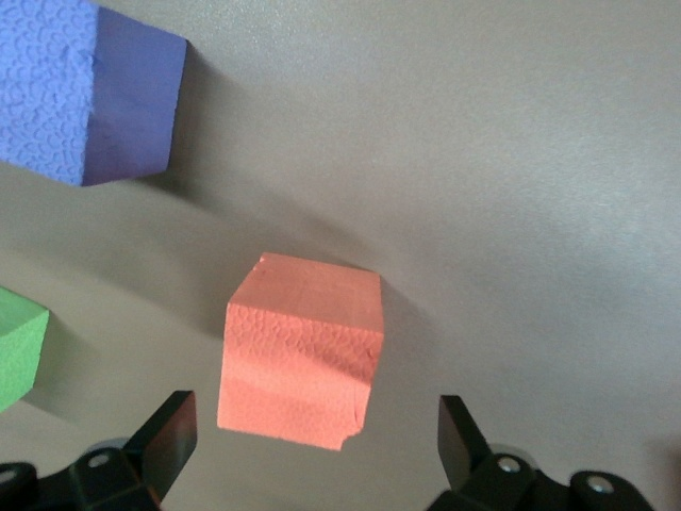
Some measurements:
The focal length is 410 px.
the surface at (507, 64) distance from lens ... 17.4 cm.
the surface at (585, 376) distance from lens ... 22.4 cm.
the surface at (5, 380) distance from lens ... 21.8 cm.
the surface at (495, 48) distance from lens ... 17.3 cm.
